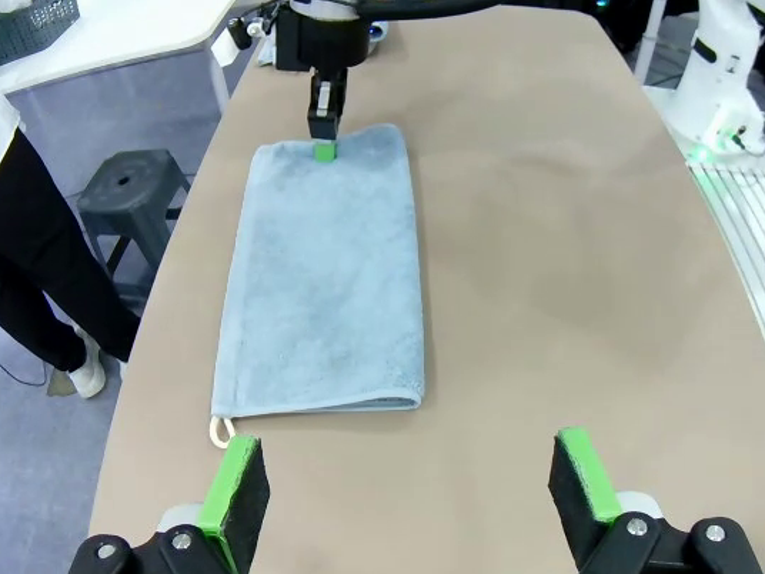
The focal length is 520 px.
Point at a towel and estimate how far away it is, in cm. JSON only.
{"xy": [321, 314], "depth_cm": 44.5}
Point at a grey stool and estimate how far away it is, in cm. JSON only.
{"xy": [126, 200], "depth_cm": 123.1}
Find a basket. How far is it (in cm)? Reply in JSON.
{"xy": [27, 30], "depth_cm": 87.0}
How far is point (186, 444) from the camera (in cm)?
37.5
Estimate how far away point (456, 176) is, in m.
0.550
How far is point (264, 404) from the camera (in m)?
0.394
